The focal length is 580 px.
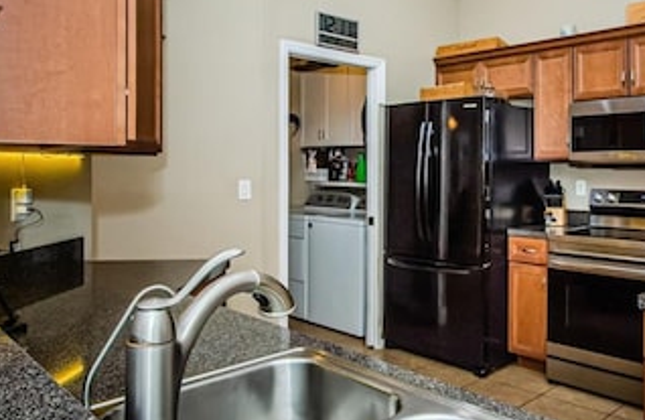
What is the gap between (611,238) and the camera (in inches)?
122

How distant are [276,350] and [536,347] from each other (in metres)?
2.52

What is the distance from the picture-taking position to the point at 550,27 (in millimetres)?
4006

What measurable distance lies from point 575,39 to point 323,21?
165 centimetres

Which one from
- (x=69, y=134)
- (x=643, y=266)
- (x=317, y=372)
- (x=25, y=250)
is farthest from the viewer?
(x=643, y=266)

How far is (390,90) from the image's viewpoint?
422cm

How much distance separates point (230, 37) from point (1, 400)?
118 inches

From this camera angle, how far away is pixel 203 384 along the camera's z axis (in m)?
1.29

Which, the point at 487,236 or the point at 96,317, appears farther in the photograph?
the point at 487,236

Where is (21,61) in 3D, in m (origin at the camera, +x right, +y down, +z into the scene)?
(-0.68, -0.35, 1.49)

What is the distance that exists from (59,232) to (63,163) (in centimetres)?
29

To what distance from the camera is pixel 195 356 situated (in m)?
1.45

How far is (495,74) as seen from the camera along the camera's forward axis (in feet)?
12.8

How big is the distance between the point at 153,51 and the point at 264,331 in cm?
139

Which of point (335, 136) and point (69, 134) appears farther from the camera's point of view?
point (335, 136)

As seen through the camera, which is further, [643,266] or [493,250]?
[493,250]

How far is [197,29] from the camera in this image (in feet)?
11.7

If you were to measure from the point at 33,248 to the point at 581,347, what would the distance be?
109 inches

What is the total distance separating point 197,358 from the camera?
1.44 meters

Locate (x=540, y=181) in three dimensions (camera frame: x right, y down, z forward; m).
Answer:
(1.57, -0.20, 3.91)

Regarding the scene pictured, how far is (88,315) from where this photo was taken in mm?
2022

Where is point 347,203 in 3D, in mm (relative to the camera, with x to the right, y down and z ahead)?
(237, -53, 4761)

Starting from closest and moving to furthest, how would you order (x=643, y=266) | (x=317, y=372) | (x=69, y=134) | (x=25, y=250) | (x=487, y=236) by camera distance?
(x=317, y=372), (x=69, y=134), (x=25, y=250), (x=643, y=266), (x=487, y=236)
